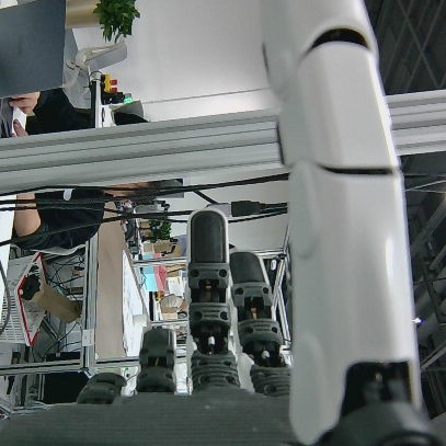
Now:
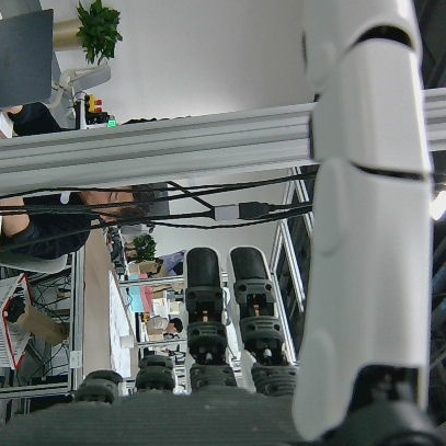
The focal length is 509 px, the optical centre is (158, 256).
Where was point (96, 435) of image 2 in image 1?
on the gripper
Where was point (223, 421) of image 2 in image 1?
on the gripper
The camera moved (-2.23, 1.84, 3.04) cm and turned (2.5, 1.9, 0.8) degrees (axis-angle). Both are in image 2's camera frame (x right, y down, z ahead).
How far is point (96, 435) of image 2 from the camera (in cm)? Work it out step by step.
In image 1: it moves with the camera, so can't triangulate
Depth by eye: about 8.9 cm
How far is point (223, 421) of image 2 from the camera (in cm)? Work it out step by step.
In image 1: it moves with the camera, so can't triangulate
Depth by eye: about 9.4 cm
